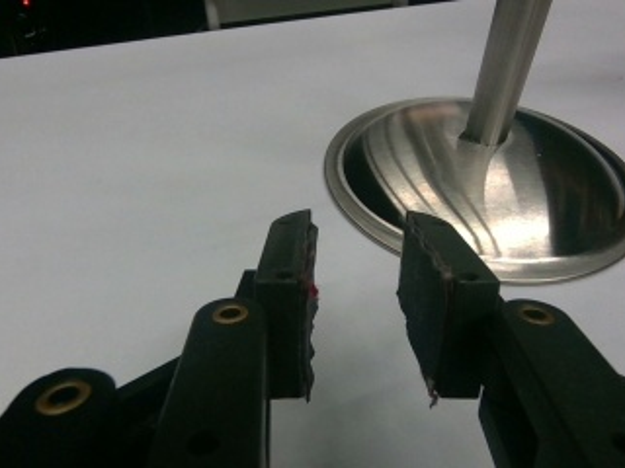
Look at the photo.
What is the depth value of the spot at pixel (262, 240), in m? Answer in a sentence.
The spot at pixel (262, 240) sits about 0.177 m away.

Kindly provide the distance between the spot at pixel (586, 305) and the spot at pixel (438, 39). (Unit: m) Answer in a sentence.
That's roughly 0.264 m.

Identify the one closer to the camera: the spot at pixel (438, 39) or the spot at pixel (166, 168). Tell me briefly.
The spot at pixel (166, 168).

